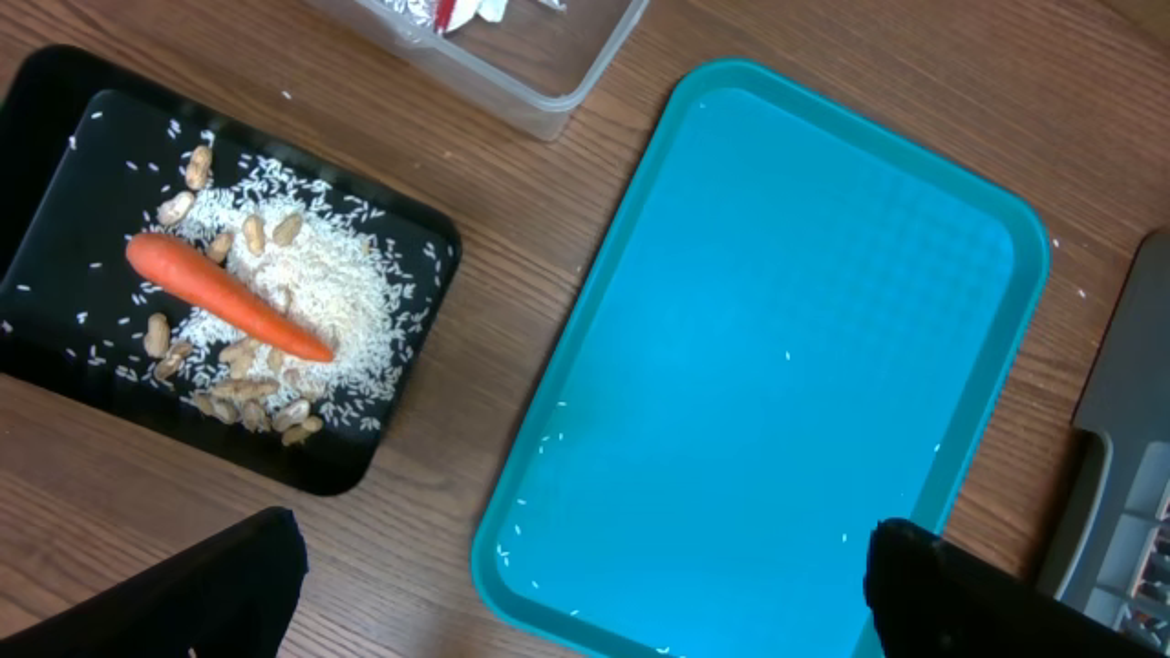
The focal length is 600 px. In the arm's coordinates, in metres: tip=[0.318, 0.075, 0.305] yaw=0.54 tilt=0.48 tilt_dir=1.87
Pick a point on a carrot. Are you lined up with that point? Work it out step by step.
Carrot: at (165, 258)
Where the gripper would land: (528, 383)
Error right in the picture ≈ -0.216 m
Error up in the picture ≈ 0.077 m
Picture right, in the arm's axes = (cos(yaw), sin(yaw)) = (cos(0.54), sin(0.54)) = (0.858, 0.514)
Picture up, in the arm's axes = (-sin(yaw), cos(yaw)) = (-0.514, 0.858)
Move = error right · picture right + error up · picture up = -0.216 · (0.858, 0.514) + 0.077 · (-0.514, 0.858) = (-0.225, -0.045) m
Target = tip + move = (0.318, 0.075) + (-0.225, -0.045) = (0.093, 0.030) m
Length of the move = √((-0.225)² + (-0.045)²) = 0.229 m
Lined up (within 0.02 m)? 0.229 ≥ 0.02, so no
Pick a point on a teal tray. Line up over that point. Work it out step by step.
Teal tray: at (781, 362)
Where the gripper would land: (528, 383)
Error right in the picture ≈ 0.179 m
Error up in the picture ≈ 0.016 m
Picture right, in the arm's axes = (cos(yaw), sin(yaw)) = (cos(0.54), sin(0.54)) = (0.858, 0.514)
Picture up, in the arm's axes = (-sin(yaw), cos(yaw)) = (-0.514, 0.858)
Move = error right · picture right + error up · picture up = 0.179 · (0.858, 0.514) + 0.016 · (-0.514, 0.858) = (0.145, 0.106) m
Target = tip + move = (0.318, 0.075) + (0.145, 0.106) = (0.463, 0.181) m
Length of the move = √(0.145² + 0.106²) = 0.180 m
Already lined up (within 0.02 m)? 0.180 ≥ 0.02, so no
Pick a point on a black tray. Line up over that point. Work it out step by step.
Black tray: at (79, 198)
Where the gripper would land: (528, 383)
Error right in the picture ≈ -0.283 m
Error up in the picture ≈ 0.117 m
Picture right, in the arm's axes = (cos(yaw), sin(yaw)) = (cos(0.54), sin(0.54)) = (0.858, 0.514)
Picture up, in the arm's axes = (-sin(yaw), cos(yaw)) = (-0.514, 0.858)
Move = error right · picture right + error up · picture up = -0.283 · (0.858, 0.514) + 0.117 · (-0.514, 0.858) = (-0.303, -0.045) m
Target = tip + move = (0.318, 0.075) + (-0.303, -0.045) = (0.015, 0.030) m
Length of the move = √((-0.303)² + (-0.045)²) = 0.306 m
Already lined up (within 0.02 m)? 0.306 ≥ 0.02, so no
